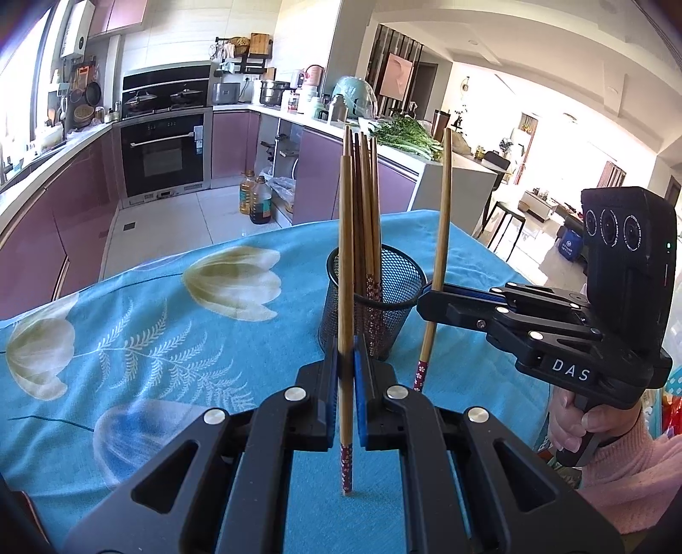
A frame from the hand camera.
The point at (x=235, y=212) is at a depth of 1.87m.
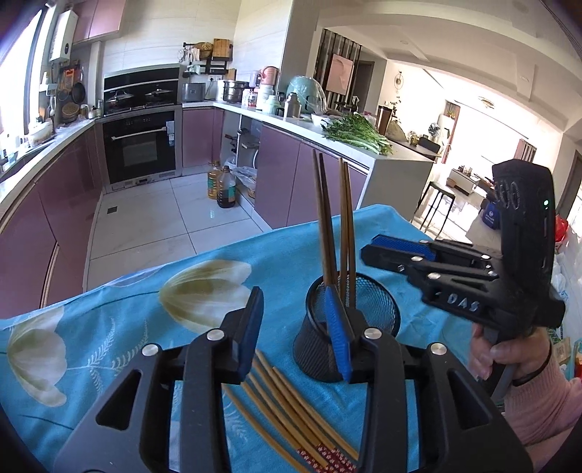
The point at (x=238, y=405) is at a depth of 0.17m.
